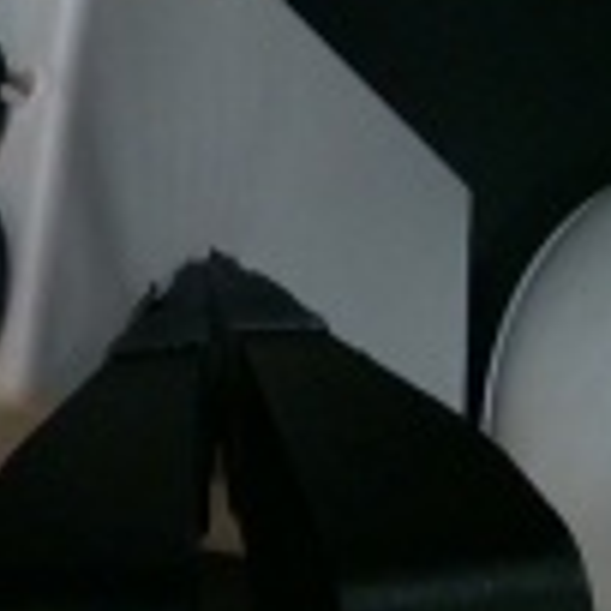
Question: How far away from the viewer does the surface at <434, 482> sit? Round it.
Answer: 9 cm

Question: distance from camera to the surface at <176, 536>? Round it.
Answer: 8 cm

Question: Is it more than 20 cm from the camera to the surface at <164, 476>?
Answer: no

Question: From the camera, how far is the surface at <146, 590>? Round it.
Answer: 7 cm

